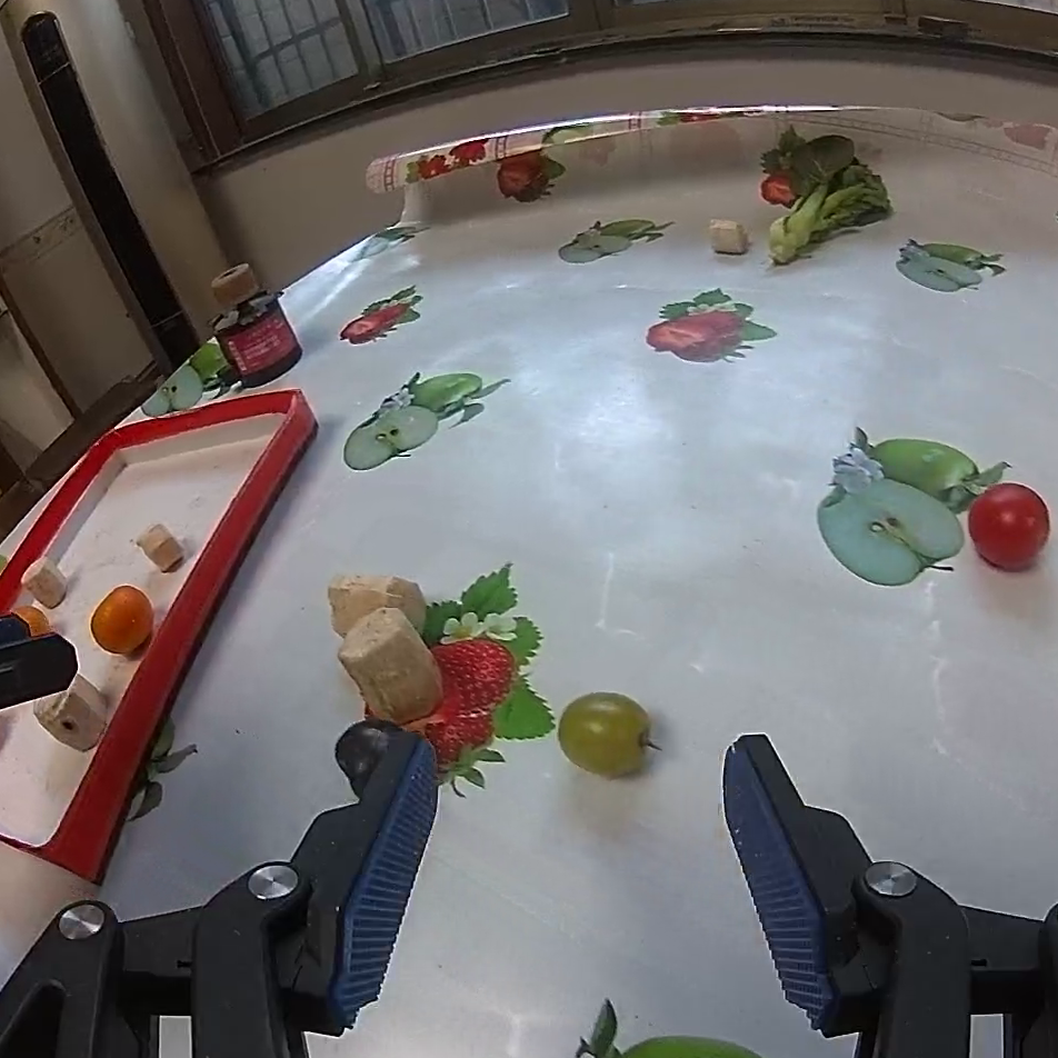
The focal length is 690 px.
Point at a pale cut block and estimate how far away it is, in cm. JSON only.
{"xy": [388, 662], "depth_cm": 22.2}
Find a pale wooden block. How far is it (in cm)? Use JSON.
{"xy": [72, 712], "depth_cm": 24.9}
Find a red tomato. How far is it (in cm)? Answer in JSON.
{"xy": [1011, 522], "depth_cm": 21.0}
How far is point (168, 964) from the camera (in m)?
0.062
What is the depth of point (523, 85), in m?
1.198
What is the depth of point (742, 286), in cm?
41.1
